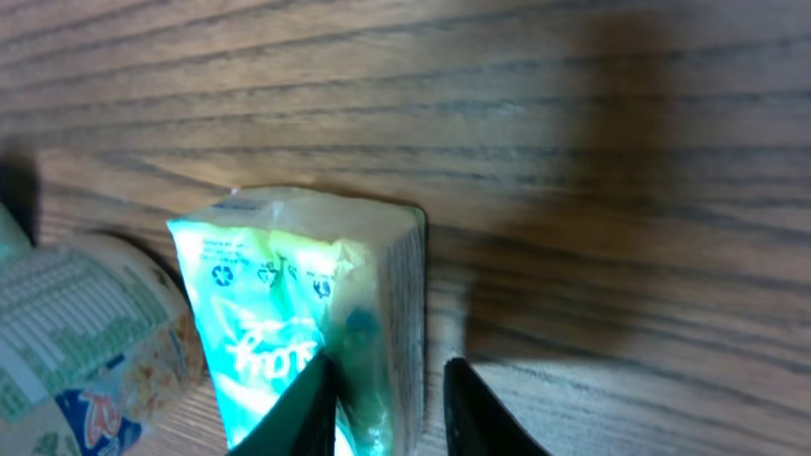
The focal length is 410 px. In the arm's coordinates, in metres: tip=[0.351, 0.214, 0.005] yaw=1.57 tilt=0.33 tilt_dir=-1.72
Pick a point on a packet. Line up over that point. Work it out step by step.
Packet: at (302, 259)
Spot straight below the gripper: (401, 377)
Gap right in the image ≈ -0.019 m
Gap up in the image ≈ 0.031 m
Image right, in the arm's axes = (cos(yaw), sin(yaw)) = (cos(1.57), sin(1.57)) = (0.001, 1.000)
Image up, in the arm's axes = (-sin(yaw), cos(yaw)) = (-1.000, 0.001)
Move = gap right · image right + gap up · image up = -0.019 · (0.001, 1.000) + 0.031 · (-1.000, 0.001) = (-0.031, -0.019) m
Goal = tip + move = (0.351, 0.214) + (-0.031, -0.019) = (0.320, 0.195) m
Length of the move = √((-0.031)² + (-0.019)²) = 0.036 m
Lined up already (within 0.02 m)? 0.036 ≥ 0.02, so no
